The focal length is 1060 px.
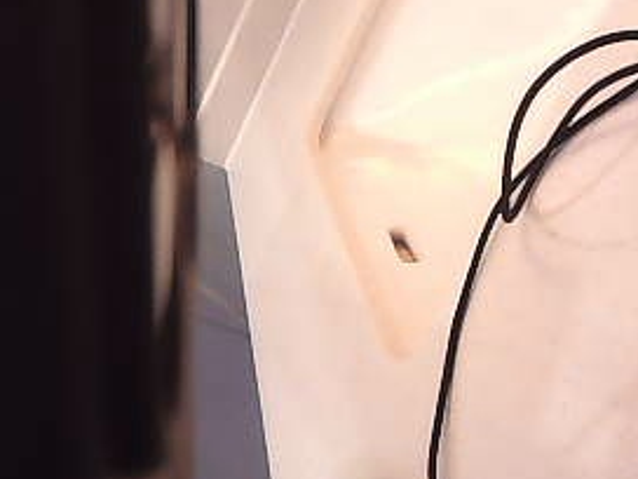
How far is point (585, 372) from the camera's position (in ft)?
1.220

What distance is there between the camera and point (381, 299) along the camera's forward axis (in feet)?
2.013

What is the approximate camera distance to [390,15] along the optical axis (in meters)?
0.860

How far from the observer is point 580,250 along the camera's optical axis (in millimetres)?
406

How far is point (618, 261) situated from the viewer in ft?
1.243

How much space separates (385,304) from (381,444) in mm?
111

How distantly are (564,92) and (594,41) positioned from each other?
0.026m

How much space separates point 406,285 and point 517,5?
17.1 cm

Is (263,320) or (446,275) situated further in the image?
(263,320)

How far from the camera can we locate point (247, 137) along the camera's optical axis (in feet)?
3.814

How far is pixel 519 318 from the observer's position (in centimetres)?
43.0

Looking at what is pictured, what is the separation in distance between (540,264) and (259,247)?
507mm

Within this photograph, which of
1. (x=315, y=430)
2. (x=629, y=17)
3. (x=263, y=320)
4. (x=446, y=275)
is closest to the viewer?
(x=629, y=17)

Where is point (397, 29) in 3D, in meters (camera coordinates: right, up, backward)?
(0.061, 0.163, -0.831)

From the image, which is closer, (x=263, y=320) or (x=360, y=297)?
(x=360, y=297)

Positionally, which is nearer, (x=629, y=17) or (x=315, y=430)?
(x=629, y=17)

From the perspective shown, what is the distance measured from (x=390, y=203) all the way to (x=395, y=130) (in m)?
0.064

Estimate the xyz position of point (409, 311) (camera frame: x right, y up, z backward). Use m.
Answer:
(0.047, -0.038, -0.571)

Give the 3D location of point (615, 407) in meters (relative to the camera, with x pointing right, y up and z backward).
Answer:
(0.093, -0.053, -0.348)

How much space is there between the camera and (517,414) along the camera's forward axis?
1.326 ft

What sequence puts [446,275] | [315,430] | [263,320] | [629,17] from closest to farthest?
[629,17] → [446,275] → [315,430] → [263,320]

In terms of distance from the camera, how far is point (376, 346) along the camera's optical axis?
568 mm

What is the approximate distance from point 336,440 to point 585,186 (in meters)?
0.220
